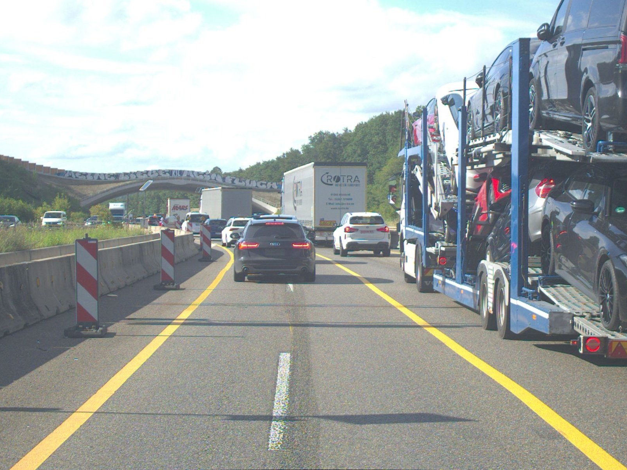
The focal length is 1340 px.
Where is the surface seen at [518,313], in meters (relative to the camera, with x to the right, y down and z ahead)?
(2.48, 0.95, 16.25)

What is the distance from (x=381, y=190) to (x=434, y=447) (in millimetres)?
54202

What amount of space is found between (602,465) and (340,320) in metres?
11.1

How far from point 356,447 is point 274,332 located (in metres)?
8.39

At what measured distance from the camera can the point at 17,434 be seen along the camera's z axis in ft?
30.5

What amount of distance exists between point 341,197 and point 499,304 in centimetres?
4549

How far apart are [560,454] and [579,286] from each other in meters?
6.41

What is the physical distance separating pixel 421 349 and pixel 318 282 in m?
14.7

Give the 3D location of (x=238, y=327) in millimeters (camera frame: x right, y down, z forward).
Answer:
(-1013, 1239, 18064)

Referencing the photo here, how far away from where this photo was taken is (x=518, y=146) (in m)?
16.6

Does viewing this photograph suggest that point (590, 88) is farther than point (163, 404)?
Yes

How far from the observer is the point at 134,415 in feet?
33.1

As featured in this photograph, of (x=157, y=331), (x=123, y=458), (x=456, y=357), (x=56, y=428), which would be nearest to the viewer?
(x=123, y=458)

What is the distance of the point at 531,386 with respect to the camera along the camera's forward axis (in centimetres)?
1196

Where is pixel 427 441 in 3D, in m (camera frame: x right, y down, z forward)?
(0.76, 1.37, 8.95)

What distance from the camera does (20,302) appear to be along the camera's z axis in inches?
672

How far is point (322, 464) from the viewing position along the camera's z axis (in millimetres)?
8125

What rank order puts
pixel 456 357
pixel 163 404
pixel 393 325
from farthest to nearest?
pixel 393 325
pixel 456 357
pixel 163 404

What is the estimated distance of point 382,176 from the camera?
208 feet

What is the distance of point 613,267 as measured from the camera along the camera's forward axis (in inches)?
496

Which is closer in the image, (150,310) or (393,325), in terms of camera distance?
(393,325)

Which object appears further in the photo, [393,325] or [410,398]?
[393,325]

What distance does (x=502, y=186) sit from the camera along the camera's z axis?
20.0 metres
